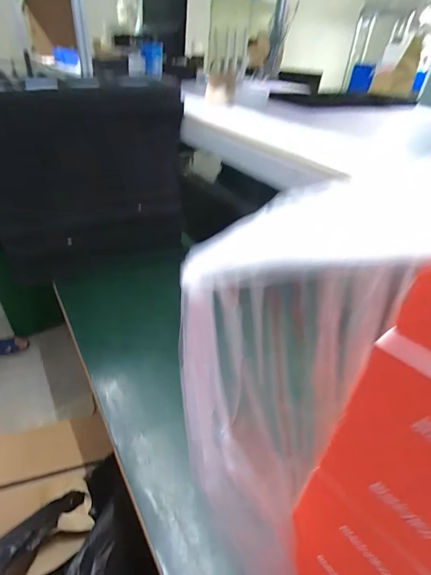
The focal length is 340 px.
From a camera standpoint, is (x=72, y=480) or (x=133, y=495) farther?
(x=72, y=480)

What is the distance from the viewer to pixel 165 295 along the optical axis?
103.9cm

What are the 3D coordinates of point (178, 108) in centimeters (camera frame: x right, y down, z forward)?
(-9.8, -45.9, 89.5)

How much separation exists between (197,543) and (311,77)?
2.369 metres

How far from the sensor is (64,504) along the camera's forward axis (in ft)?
2.315

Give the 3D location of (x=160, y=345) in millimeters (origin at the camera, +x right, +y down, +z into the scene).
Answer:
(-184, 196, 1099)

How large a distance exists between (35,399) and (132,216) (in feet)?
3.434

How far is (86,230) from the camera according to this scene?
0.931m

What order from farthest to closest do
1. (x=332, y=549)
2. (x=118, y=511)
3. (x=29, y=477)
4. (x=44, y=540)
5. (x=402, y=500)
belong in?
(x=29, y=477)
(x=44, y=540)
(x=118, y=511)
(x=332, y=549)
(x=402, y=500)

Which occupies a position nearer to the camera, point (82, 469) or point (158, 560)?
point (158, 560)

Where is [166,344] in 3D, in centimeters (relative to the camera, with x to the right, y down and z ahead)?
(-16.3, 19.1, 109.0)

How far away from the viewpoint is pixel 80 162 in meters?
0.804

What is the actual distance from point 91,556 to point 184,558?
0.208 meters

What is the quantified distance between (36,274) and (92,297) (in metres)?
0.170

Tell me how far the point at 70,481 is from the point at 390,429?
95.5cm

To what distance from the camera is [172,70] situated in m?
1.862

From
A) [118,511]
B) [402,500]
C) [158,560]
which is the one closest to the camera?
[402,500]

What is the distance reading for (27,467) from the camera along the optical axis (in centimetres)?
86.5

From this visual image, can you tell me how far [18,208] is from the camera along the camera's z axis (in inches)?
32.32

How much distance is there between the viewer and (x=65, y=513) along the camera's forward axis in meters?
0.671

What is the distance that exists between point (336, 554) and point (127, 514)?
0.505 m

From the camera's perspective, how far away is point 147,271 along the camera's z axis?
100.7 cm

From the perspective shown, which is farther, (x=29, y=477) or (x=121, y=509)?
(x=29, y=477)
